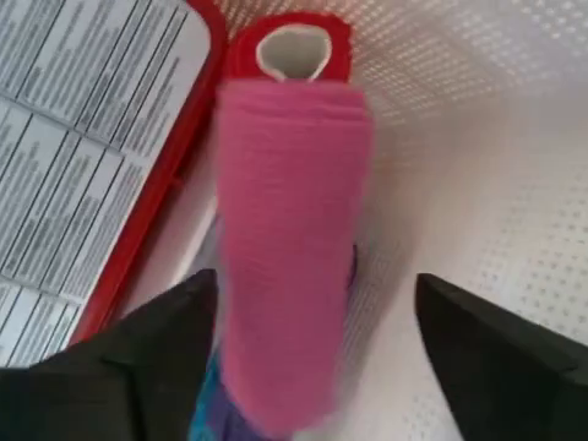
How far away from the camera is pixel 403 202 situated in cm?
17.0

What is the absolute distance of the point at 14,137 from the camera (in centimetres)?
12.2

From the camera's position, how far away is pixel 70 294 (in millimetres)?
131

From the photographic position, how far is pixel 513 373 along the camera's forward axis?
6.8 centimetres

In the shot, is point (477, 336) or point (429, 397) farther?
point (429, 397)

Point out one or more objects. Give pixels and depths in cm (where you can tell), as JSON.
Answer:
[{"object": "pink roll", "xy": [290, 233], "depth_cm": 11.4}, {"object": "red first-aid case", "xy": [27, 159], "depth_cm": 12.4}, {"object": "red roll", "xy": [290, 49]}]

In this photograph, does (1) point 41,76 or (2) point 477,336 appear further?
(1) point 41,76

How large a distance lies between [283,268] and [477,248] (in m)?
0.064

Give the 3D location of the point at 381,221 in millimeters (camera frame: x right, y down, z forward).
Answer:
(39, 0, 177)

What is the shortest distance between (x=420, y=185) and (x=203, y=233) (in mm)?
90

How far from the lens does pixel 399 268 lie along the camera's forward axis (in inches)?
6.15

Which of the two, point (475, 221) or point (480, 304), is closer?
point (480, 304)

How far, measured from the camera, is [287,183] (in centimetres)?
10.8

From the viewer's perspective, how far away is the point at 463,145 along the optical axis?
15.2cm

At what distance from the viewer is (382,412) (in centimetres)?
13.4

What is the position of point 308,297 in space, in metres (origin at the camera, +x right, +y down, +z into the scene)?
(0.004, 0.024, 0.123)

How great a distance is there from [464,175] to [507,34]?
49mm
